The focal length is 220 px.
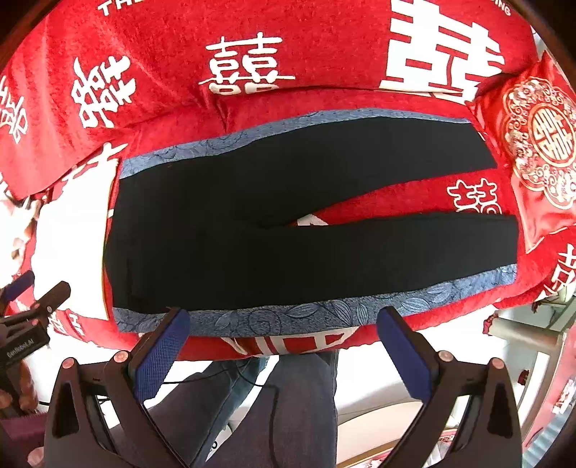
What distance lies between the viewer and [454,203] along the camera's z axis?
0.972 feet

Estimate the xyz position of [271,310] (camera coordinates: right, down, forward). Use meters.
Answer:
(-0.018, 0.094, 0.307)

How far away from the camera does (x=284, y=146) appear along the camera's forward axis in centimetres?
34.3

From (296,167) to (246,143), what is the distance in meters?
0.110

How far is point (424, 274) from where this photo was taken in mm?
281

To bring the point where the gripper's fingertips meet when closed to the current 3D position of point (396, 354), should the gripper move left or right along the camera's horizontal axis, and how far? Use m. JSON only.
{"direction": "right", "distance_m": 0.051}

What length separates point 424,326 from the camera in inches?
12.49

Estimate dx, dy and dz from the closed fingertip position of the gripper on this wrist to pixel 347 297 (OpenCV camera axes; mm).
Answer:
(88, 36, 164)

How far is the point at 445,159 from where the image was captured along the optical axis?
0.990ft

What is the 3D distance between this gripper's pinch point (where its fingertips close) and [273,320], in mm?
194

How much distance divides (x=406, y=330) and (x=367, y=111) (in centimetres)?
39.4

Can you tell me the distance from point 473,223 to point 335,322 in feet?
0.968

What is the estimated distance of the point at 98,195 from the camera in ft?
1.210

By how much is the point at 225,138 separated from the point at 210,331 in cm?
34.4

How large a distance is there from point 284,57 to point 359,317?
1.489 feet

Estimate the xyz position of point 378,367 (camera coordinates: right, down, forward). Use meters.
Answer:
(0.400, 0.515, 0.774)

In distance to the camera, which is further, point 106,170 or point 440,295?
point 106,170

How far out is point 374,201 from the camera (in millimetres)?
308

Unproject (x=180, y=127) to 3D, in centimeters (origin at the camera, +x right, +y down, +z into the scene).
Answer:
(-22.4, -25.5, 39.7)

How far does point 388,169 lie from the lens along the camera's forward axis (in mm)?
309

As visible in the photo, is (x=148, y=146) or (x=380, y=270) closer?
(x=380, y=270)

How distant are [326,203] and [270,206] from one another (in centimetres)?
8.2

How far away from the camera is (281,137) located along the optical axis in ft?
1.148

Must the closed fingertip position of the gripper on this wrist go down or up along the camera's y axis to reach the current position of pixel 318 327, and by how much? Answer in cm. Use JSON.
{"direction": "down", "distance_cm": 8.3}
